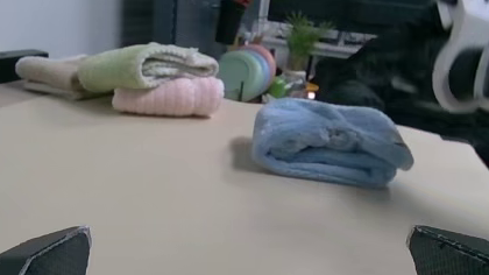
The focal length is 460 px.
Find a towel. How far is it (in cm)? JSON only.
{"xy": [331, 141], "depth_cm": 43.5}
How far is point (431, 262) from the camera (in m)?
0.09
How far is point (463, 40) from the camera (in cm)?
33.9
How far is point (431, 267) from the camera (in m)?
0.09
